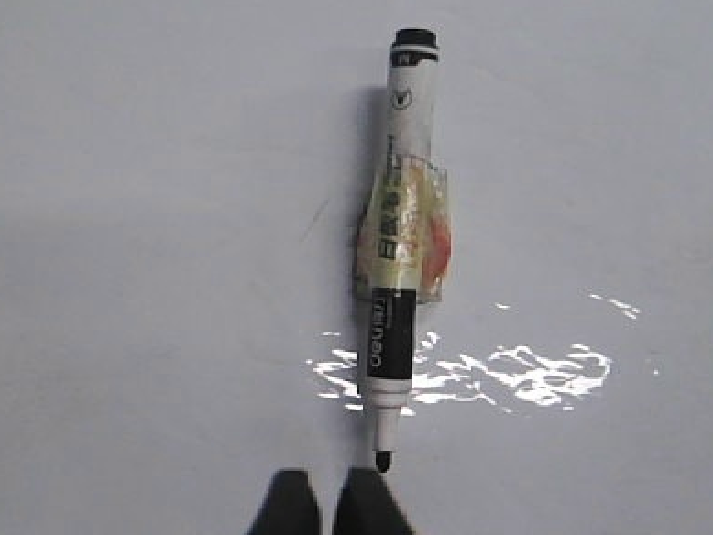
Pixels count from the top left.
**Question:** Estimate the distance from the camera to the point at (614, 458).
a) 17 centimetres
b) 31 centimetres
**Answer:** b)

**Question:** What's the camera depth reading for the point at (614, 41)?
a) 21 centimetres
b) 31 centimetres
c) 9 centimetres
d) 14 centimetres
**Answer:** b)

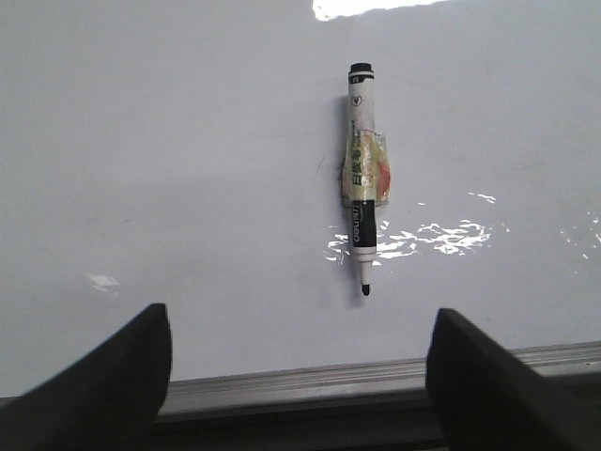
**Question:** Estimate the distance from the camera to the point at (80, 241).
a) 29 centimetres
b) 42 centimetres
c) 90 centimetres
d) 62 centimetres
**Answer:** a)

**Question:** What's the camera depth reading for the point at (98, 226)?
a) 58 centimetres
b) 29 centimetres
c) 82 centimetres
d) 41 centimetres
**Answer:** b)

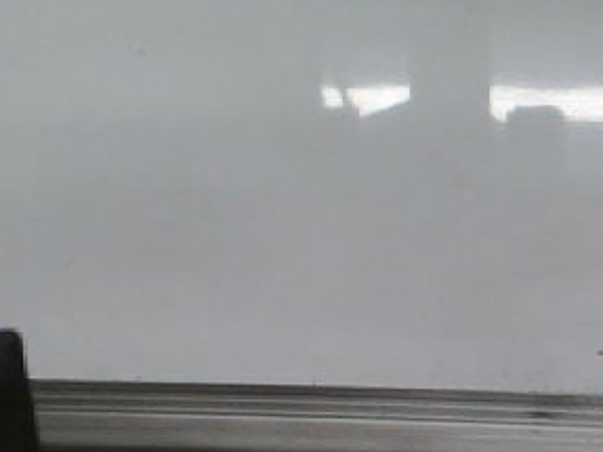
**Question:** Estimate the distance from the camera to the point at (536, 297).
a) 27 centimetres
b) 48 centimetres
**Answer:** a)

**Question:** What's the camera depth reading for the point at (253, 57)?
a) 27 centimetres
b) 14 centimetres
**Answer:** a)

